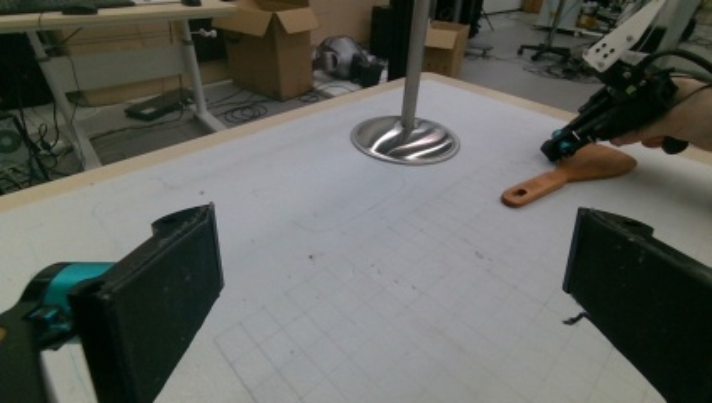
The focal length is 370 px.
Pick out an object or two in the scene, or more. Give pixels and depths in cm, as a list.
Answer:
- spatula (554, 177): 42.0 cm

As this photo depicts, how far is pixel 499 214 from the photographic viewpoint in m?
0.374

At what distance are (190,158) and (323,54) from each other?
2442 mm

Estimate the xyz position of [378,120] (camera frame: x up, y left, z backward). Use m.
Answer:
(0.122, -0.033, -0.545)

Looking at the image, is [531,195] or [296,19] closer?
[531,195]

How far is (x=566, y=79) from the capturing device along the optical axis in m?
3.017

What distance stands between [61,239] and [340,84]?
2457mm

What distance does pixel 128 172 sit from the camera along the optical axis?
42.0 cm

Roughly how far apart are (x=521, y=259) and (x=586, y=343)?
8.4 centimetres

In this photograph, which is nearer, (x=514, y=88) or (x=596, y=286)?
(x=596, y=286)

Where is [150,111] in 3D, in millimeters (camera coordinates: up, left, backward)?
(520, 1192, -2095)

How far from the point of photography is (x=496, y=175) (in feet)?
1.433

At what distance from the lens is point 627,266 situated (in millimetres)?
74

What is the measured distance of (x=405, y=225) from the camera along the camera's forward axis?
0.353 meters

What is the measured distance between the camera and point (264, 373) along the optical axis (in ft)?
0.754

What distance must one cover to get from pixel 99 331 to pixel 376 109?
0.571 m

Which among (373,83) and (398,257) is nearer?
(398,257)

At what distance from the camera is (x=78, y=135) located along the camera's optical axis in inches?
65.32
